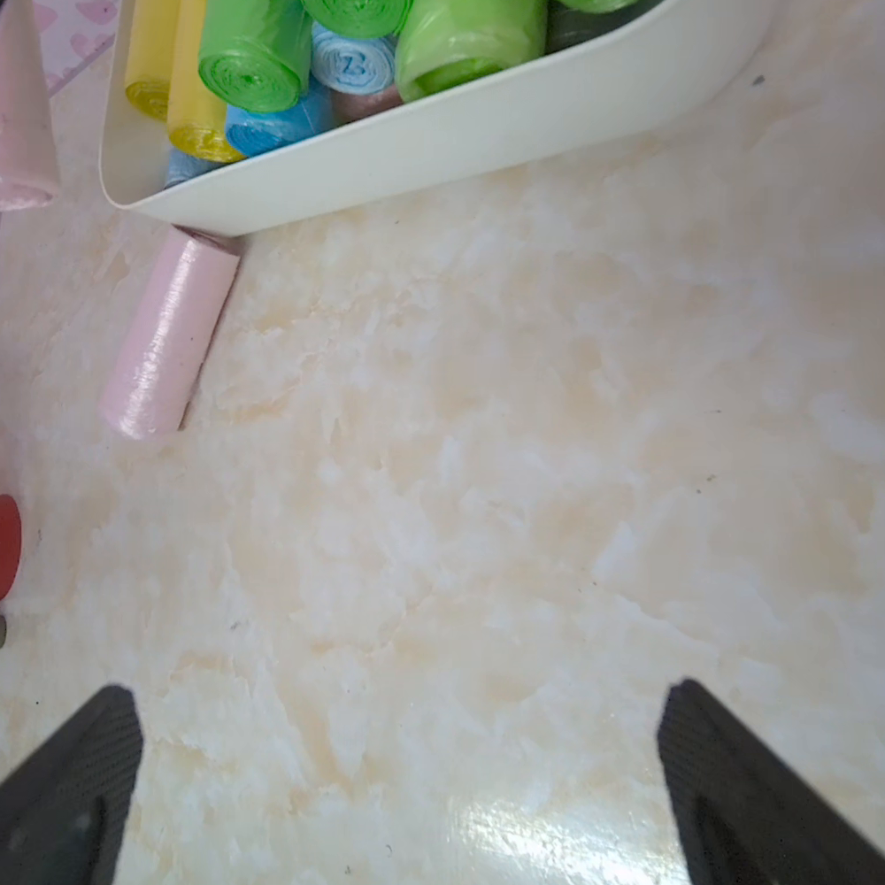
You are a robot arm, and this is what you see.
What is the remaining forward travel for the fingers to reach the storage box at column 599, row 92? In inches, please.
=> 6.4 inches
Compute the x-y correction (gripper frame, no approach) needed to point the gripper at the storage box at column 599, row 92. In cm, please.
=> 7.1 centimeters to the right; 7.9 centimeters up
